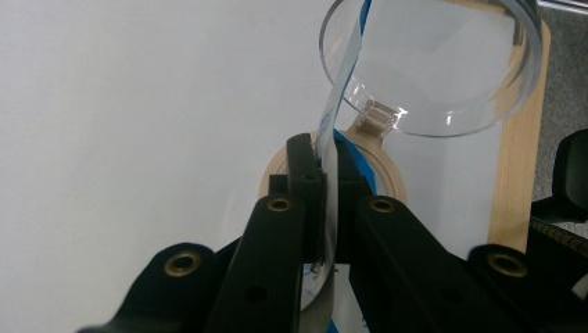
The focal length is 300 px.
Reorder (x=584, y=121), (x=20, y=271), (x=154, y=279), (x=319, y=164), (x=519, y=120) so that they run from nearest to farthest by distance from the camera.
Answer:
(x=154, y=279) < (x=319, y=164) < (x=20, y=271) < (x=519, y=120) < (x=584, y=121)

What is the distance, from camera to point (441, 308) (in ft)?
0.161

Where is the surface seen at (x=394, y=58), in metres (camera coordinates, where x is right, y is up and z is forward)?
(0.094, 0.101, 0.280)

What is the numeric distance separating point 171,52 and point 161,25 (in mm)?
30

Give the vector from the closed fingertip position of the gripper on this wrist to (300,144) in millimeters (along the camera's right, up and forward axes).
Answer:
(-7, 10, 3)

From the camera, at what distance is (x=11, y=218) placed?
0.249 meters

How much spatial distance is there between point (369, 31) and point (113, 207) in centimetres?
27.9

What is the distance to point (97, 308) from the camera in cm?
23.6

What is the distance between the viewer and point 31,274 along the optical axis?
0.788 ft

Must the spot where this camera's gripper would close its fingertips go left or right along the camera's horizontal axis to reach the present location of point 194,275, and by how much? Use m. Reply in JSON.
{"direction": "left", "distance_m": 0.029}

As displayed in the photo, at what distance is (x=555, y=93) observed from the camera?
1020mm

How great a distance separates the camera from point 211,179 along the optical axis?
256mm

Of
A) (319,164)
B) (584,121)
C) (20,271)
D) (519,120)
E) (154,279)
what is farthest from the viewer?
(584,121)

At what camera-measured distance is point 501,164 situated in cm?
26.5

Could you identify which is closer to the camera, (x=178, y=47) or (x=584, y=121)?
(x=178, y=47)

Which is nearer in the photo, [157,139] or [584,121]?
[157,139]

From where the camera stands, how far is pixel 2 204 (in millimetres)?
251

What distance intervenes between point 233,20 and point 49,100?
183 mm

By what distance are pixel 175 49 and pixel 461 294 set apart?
298 mm

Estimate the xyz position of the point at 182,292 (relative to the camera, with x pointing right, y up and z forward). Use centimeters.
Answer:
(-2.0, -2.3, 5.4)

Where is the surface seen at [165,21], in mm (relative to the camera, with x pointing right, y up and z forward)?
(-122, 139, 285)

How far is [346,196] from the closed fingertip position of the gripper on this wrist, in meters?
0.025

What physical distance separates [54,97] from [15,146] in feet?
0.172

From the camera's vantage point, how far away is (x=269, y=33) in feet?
0.931

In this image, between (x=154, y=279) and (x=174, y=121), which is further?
(x=174, y=121)

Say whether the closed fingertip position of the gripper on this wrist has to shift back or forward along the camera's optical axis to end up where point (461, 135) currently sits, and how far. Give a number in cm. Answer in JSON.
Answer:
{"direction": "forward", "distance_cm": 1.9}

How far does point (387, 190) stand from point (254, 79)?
6.61 inches
